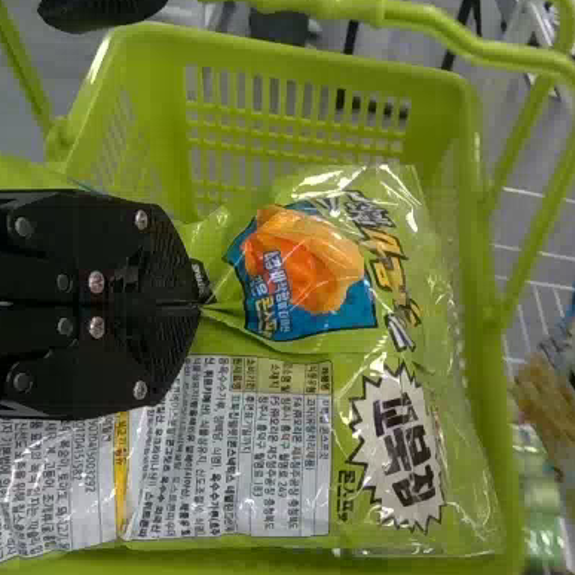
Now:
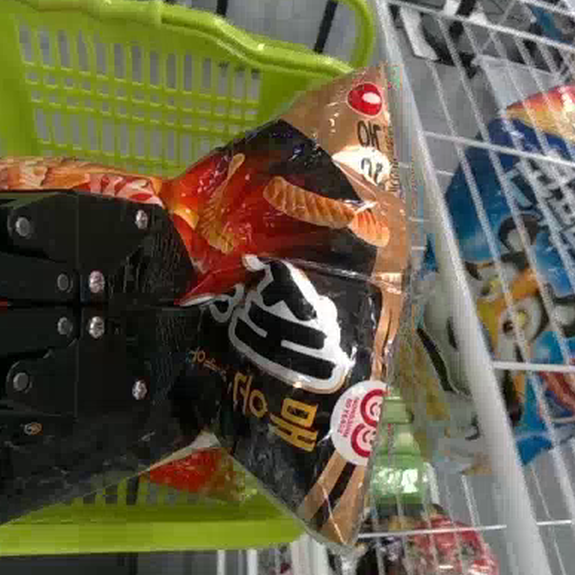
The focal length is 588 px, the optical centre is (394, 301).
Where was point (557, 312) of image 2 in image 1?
out of view
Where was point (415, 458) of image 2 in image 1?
[550, 518]
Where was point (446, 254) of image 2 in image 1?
out of view
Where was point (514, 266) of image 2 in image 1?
out of view
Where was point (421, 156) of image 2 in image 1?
out of view
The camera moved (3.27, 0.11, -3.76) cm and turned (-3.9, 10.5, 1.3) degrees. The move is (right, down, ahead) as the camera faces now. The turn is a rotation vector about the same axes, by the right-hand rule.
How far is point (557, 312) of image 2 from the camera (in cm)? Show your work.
In image 1: out of view, so can't triangulate
Depth: about 44.0 cm
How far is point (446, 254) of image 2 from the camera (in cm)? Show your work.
In image 1: out of view, so can't triangulate
Depth: about 28.9 cm
